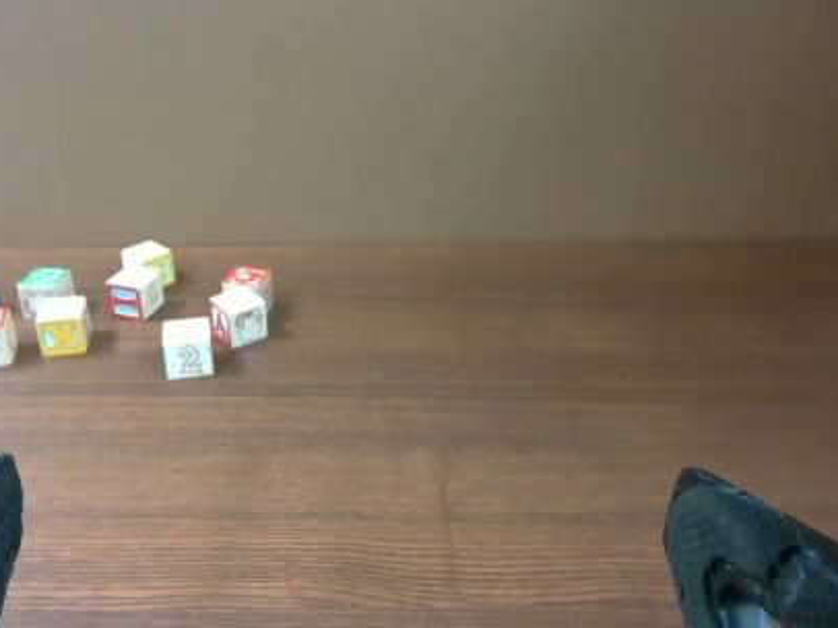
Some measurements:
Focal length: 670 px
On which side of the pale soccer-ball cube at column 188, row 348 does the gripper appear in the picture, right or left?
=> right
Is the yellow-faced cube at column 58, row 310 situated within 20 in of the tips of the gripper's fingers, straight-line? Reply YES or NO.
=> YES
